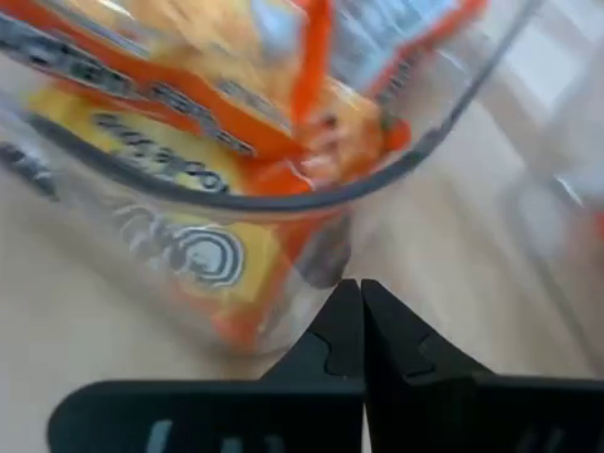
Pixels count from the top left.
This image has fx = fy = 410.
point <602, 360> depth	13.8 centimetres
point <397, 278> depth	15.4 centimetres
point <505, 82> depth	22.1 centimetres
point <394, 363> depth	6.7 centimetres
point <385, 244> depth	16.1 centimetres
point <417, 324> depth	7.8 centimetres
